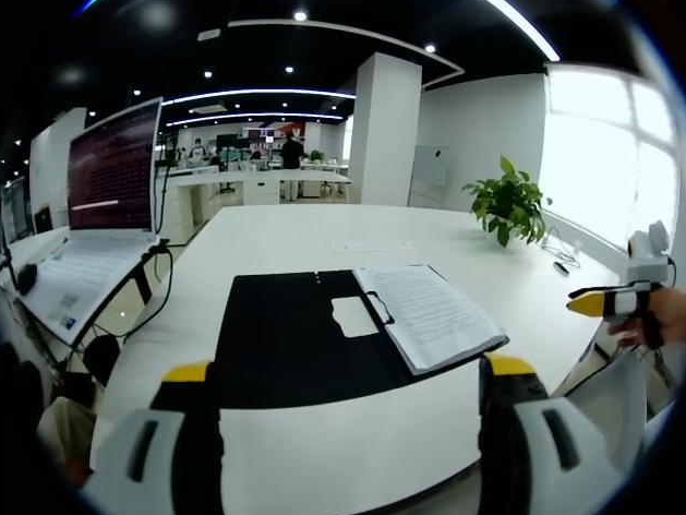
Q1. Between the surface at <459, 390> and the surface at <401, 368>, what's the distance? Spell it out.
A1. nine centimetres

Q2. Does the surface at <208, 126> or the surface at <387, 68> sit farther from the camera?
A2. the surface at <208, 126>

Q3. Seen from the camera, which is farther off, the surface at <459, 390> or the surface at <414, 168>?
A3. the surface at <414, 168>

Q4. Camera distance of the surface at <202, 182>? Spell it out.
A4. two hundred four centimetres

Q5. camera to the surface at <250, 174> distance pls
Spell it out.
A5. two hundred fifty-four centimetres

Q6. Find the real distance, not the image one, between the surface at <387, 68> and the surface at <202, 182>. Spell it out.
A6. two hundred sixty-eight centimetres

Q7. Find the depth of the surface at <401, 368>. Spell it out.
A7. twenty-nine centimetres

